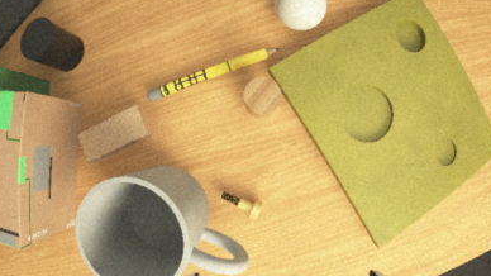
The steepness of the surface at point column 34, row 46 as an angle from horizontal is 0°.
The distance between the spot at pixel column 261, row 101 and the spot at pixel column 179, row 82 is 7.5 cm.
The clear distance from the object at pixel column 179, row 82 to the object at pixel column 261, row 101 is 2.0 cm.
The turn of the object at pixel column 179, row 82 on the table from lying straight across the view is 20°.
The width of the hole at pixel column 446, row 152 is 2.3 cm.
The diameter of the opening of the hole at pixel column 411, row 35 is 3.0 cm.
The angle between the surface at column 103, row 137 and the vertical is 90°.
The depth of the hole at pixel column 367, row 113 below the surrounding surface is 0.5 cm.
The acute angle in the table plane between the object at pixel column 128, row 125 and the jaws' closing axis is 22°.
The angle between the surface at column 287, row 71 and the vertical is 90°.
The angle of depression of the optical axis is 88°.
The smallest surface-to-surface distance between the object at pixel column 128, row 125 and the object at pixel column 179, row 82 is 0.9 cm.
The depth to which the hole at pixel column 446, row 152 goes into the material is 0.3 cm.
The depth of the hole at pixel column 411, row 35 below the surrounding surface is 0.8 cm.
